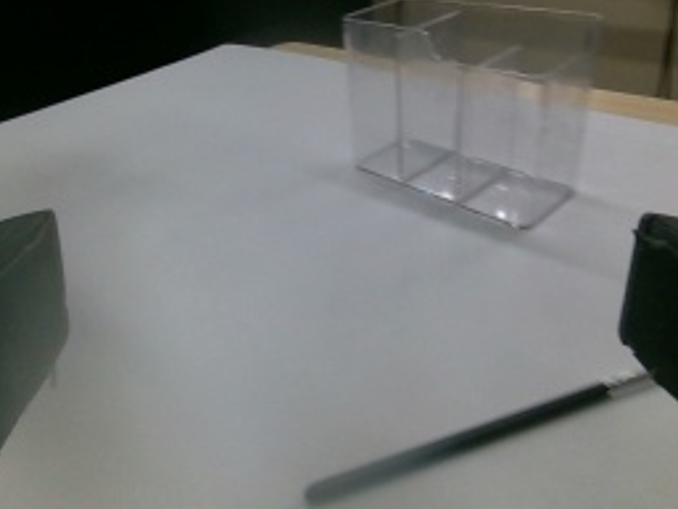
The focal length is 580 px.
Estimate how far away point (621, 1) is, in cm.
134.1
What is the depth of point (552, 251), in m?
0.28
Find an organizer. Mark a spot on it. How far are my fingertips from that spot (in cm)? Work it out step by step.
Where the fingertips would meet: pixel (334, 225), depth ~ 11.2 cm
Organizer: pixel (470, 72), depth ~ 28.4 cm
Ahead = object depth - fingertip depth = 28.4 - 11.2 = 17.2 cm
Right of the fingertips ~ 8.1 cm
Down from the fingertips ~ -6.5 cm
Total distance = sqrt(ahead**2 + right**2 + down**2) = sqrt(17.2**2 + 8.1**2 + (-6.5)**2) = 20.1 cm
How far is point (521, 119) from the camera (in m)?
0.27
